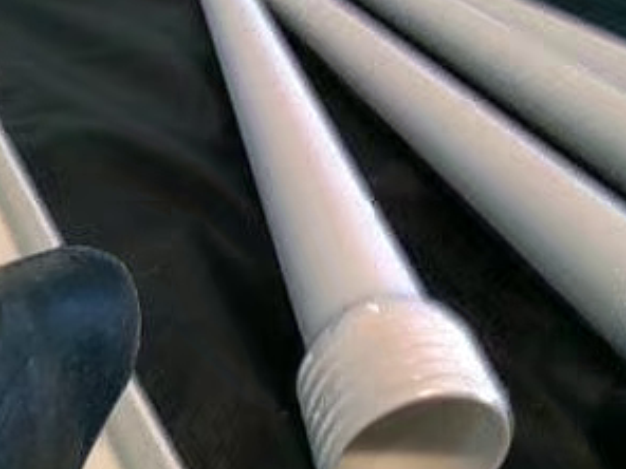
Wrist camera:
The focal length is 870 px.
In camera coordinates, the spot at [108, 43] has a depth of 0.400 meters.
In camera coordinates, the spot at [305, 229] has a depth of 0.244 meters.
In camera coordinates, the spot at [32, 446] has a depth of 0.073 meters.
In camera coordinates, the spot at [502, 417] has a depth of 0.172 meters.
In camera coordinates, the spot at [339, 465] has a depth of 0.176 meters.
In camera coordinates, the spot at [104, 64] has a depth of 0.380 meters.
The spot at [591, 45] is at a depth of 0.354 meters.
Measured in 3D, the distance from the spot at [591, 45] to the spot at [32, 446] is 0.328 meters.
